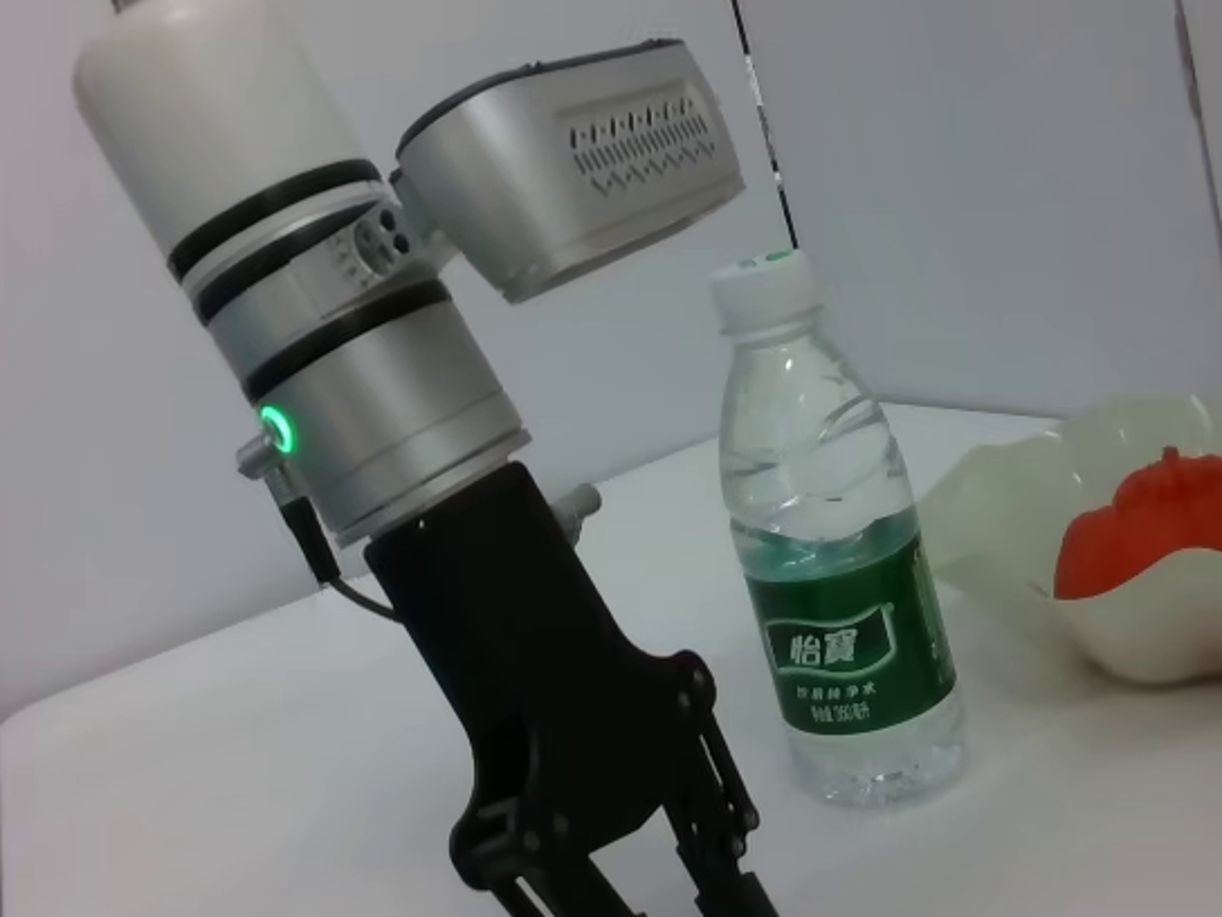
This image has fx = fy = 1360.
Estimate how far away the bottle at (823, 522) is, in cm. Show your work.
Actual span: about 17.7 cm
Opposite edges: (759, 261), (893, 804)
Apparent span = sqrt((893 - 759)^2 + (804 - 261)^2) = 559 px
Distance = focal length * actual span / apparent span = 1360 * 17.7 / 559 = 43.1 cm
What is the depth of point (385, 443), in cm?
31.8
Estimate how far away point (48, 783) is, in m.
0.677
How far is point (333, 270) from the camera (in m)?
0.318
